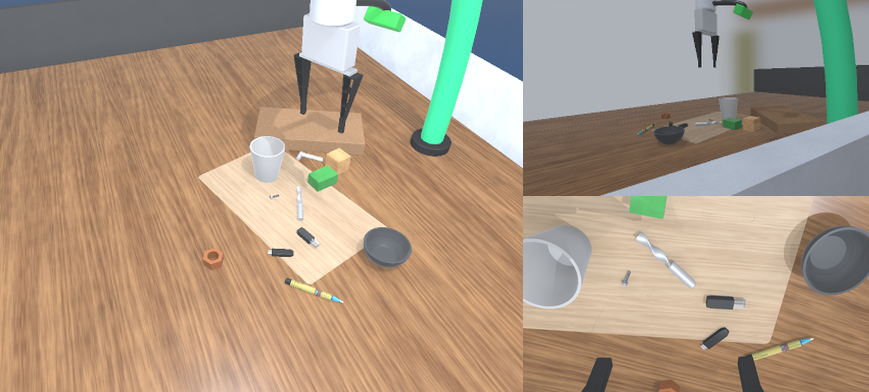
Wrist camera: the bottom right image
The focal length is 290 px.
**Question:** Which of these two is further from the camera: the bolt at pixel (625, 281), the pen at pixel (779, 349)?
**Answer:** The pen is further.

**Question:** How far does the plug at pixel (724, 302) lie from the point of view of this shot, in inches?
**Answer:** The plug at pixel (724, 302) sits about 14.6 inches away.

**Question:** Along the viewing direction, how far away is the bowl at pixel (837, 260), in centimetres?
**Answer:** 35.5 centimetres.

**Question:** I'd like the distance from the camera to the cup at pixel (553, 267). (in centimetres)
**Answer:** It's about 33.2 centimetres away.

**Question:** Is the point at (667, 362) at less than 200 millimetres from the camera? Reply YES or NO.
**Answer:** NO

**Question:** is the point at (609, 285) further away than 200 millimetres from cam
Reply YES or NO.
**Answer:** YES

